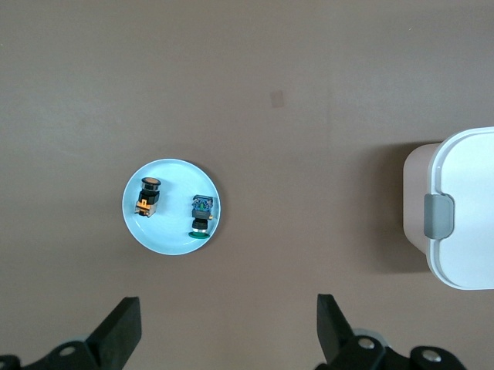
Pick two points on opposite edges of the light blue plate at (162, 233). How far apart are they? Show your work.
Real size ≈ 18.6 cm
Opposite edges: (136, 172), (206, 242)
Size in pixels = √((206 - 136)² + (242 - 172)²) = 99 px
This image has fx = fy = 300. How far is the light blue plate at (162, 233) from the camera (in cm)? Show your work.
Depth = focal length × real size / size in pixels = 300 × 18.6 / 99 = 56.4 cm
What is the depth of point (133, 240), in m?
0.589
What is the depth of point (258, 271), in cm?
59.5
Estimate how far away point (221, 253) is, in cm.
59.0
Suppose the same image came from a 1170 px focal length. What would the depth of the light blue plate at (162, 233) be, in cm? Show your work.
Depth = focal length × real size / size in pixels = 1170 × 18.6 / 99 = 219.8 cm
